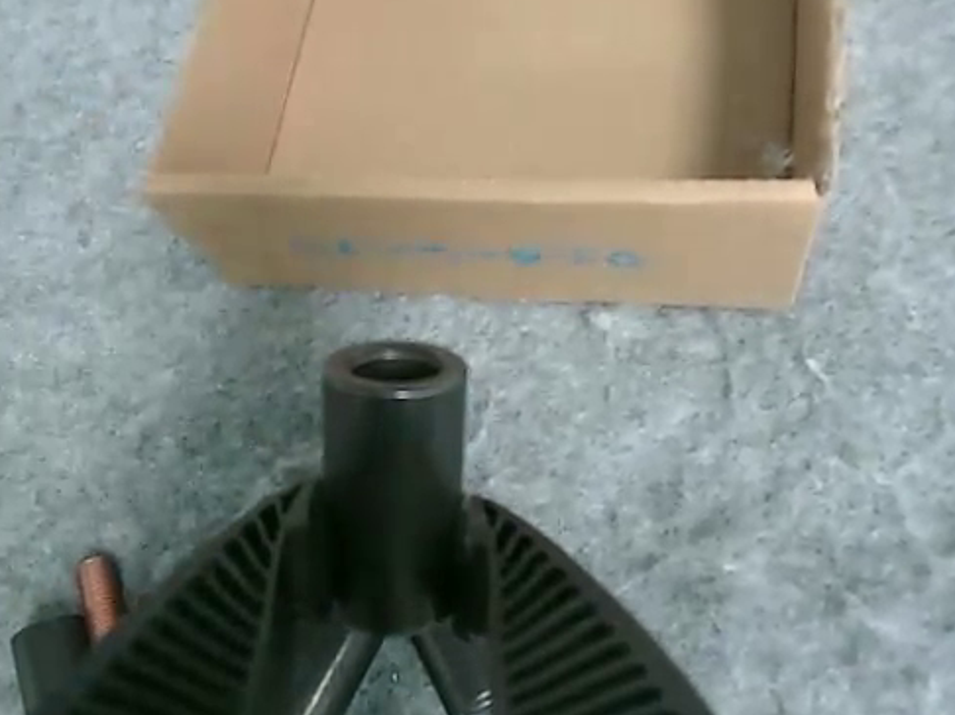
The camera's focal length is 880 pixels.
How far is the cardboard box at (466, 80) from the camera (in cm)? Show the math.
True size ≈ 15.3 cm
Edges: (184, 71), (838, 93)
Size in pixels = √((838 - 184)² + (93 - 71)²) = 654 px
Depth = focal length · true size / size in pixels = 880 · 15.3 / 654 = 20.6 cm
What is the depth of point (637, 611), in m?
0.196
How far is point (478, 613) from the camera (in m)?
0.114
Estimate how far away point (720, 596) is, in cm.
19.2
